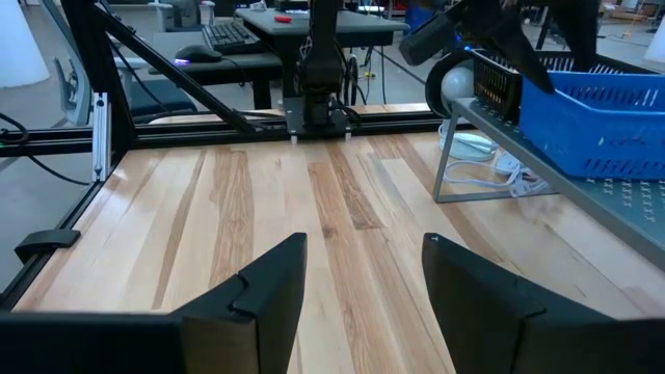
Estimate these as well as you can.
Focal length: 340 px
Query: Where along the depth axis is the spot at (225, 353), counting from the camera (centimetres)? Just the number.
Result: 4.7
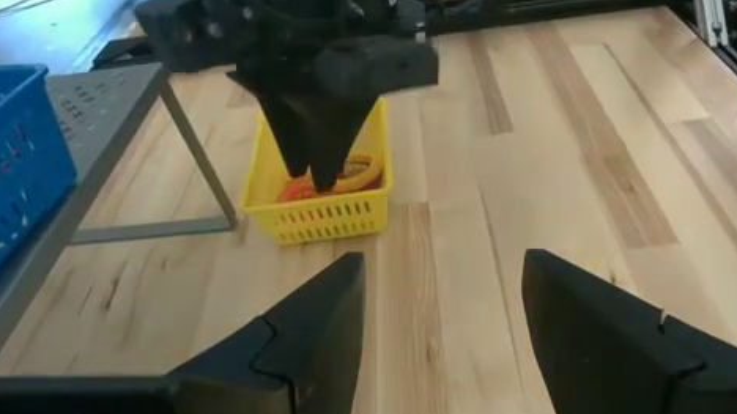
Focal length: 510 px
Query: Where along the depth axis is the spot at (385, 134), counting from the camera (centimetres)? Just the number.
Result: 42.3
